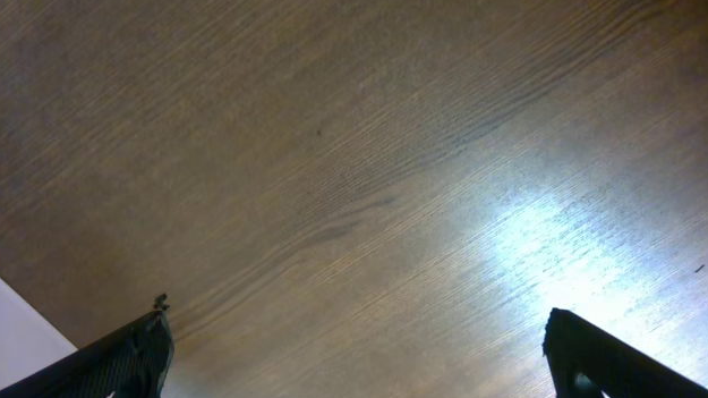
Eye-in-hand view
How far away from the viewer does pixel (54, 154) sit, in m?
About 0.297 meters from the camera.

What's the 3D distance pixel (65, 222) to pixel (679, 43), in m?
0.548 meters or so.

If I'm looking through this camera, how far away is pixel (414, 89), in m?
It's about 0.307 meters away.

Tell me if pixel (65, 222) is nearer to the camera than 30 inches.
yes

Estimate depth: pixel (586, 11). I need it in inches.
Roughly 11.9 inches from the viewpoint.

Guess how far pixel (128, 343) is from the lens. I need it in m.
It's about 0.077 meters away.

